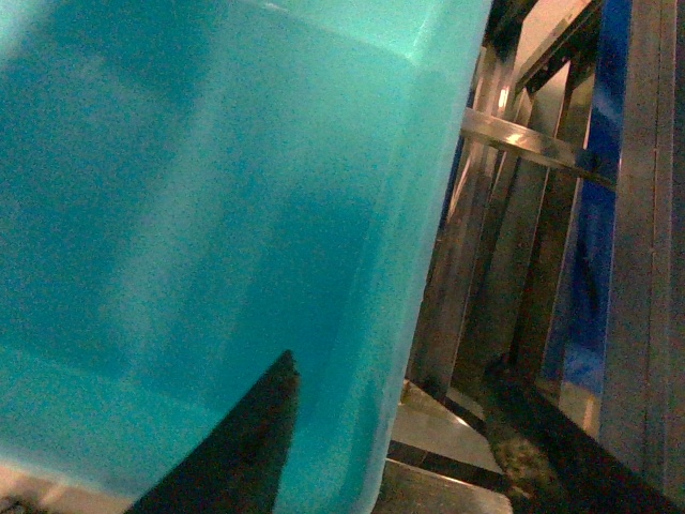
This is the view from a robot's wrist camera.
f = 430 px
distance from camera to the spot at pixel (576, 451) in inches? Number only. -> 2.7
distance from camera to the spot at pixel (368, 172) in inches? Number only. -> 8.7
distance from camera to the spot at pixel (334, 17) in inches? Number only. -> 9.1
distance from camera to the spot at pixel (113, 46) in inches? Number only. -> 8.4
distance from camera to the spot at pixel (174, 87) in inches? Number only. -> 8.3
